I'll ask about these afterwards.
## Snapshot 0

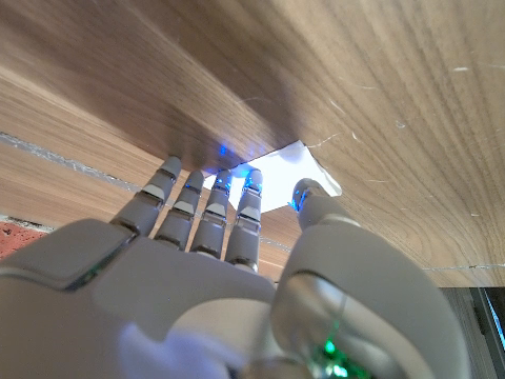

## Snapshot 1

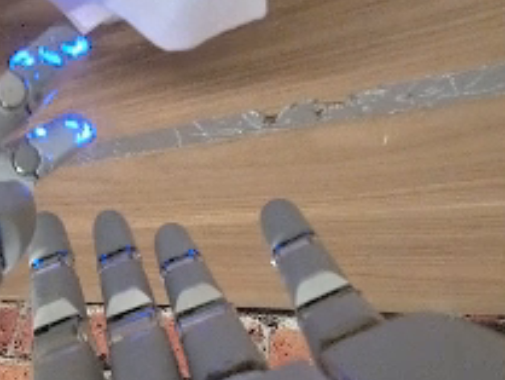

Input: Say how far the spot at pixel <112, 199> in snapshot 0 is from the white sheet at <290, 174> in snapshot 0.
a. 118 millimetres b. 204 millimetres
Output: b
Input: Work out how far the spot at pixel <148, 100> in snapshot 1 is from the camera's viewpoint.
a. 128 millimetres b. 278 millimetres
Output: b
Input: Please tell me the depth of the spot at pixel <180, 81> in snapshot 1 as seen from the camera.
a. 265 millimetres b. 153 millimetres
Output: a
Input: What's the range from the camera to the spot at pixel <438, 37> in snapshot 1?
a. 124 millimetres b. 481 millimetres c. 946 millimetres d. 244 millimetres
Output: d
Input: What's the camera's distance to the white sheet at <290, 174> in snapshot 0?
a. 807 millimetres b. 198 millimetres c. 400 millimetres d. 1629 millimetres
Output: b
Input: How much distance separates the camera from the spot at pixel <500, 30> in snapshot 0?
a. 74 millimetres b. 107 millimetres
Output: b
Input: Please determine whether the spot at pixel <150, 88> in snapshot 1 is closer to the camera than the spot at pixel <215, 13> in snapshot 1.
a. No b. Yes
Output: a
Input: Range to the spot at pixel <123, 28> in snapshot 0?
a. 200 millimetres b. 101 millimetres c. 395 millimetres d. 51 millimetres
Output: b
